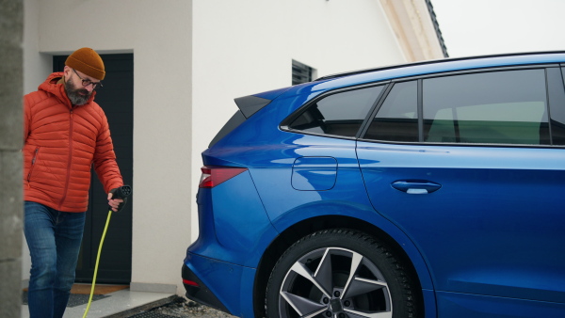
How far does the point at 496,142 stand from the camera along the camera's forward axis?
357cm

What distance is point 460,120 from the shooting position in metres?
3.68

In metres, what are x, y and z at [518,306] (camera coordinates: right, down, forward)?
(1.11, 0.70, 3.31)

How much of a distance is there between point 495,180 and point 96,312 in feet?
12.6

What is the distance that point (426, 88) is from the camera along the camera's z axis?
3799 mm

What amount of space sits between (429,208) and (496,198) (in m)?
0.32

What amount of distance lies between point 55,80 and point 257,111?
53.0 inches

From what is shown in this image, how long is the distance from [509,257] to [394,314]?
635mm

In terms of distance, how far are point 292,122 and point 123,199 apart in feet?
4.07

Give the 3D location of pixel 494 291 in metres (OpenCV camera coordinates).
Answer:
(1.02, 0.63, 3.36)

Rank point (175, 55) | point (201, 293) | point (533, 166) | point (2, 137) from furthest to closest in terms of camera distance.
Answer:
point (175, 55), point (201, 293), point (533, 166), point (2, 137)

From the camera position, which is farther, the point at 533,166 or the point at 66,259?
the point at 66,259

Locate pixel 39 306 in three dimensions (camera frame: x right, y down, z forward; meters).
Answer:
(-1.40, 0.85, 4.04)

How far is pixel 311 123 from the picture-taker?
13.0 ft

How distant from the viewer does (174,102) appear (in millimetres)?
7027

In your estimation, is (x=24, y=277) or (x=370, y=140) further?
(x=24, y=277)

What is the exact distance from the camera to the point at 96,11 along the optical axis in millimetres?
7254

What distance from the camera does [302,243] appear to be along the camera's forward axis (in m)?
3.73

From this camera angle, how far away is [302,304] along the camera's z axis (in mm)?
3672

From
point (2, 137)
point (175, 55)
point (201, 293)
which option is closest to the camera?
point (2, 137)

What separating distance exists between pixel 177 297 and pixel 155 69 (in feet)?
7.54

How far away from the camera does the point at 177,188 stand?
7035 millimetres

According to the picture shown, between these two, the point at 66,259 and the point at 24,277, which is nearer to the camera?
the point at 66,259
